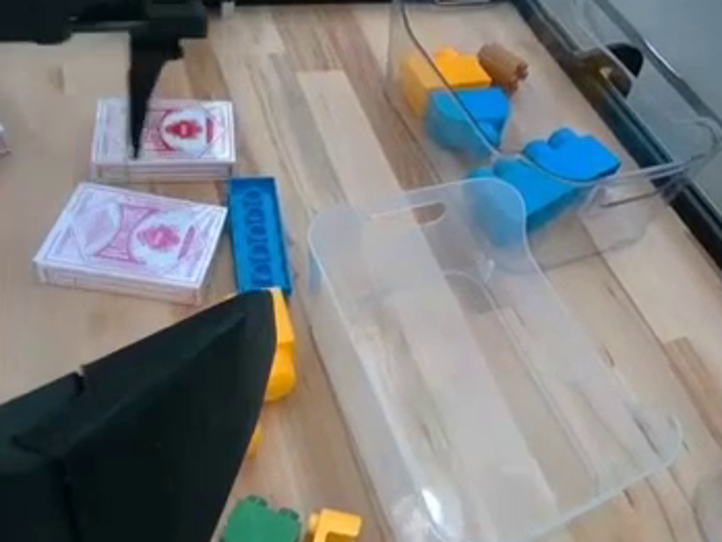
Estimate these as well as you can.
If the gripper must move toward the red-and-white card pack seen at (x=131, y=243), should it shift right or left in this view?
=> Left
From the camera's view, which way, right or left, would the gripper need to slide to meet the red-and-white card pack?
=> Left
